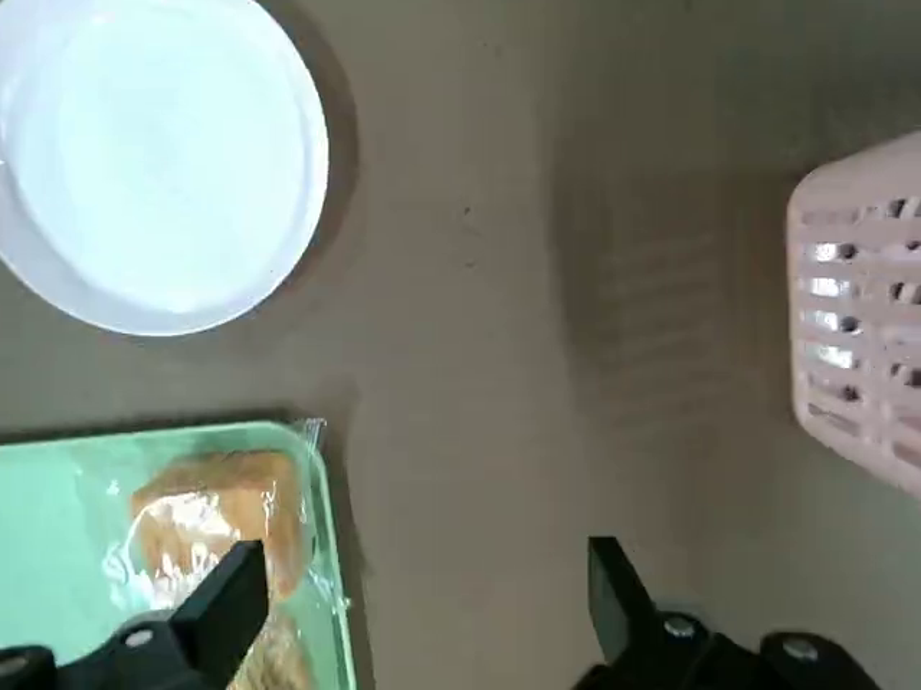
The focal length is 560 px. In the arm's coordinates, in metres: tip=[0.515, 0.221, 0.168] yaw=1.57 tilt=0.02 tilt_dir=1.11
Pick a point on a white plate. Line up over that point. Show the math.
White plate: at (164, 143)
Going straight down, the gripper lands at: (443, 407)
Offset right in the picture ≈ -0.144 m
Offset up in the picture ≈ 0.145 m
Picture right, in the arm's axes = (cos(yaw), sin(yaw)) = (cos(1.57), sin(1.57)) = (0.001, 1.000)
Picture up, in the arm's axes = (-sin(yaw), cos(yaw)) = (-1.000, 0.001)
Move = offset right × picture right + offset up × picture up = -0.144 × (0.001, 1.000) + 0.145 × (-1.000, 0.001) = (-0.145, -0.144) m
New position = tip + move = (0.515, 0.221) + (-0.145, -0.144) = (0.370, 0.077) m
Distance to move = √((-0.145)² + (-0.144)²) = 0.204 m
Lined up already (within 0.02 m)? 0.204 ≥ 0.02, so no
